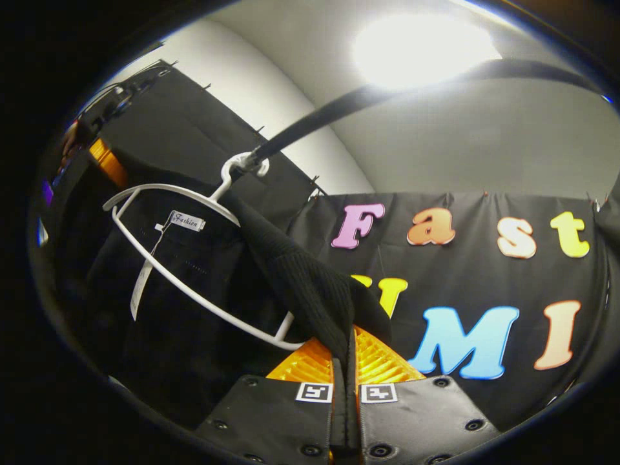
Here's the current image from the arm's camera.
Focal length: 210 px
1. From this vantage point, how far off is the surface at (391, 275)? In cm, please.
about 78.1 centimeters
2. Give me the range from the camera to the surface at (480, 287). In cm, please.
about 50.9 centimeters
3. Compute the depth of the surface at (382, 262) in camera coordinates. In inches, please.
about 33.7 inches
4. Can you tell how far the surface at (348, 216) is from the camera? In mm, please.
about 1194 millimeters
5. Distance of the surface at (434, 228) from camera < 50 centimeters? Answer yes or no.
no
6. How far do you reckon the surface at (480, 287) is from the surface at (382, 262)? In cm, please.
about 43.7 centimeters
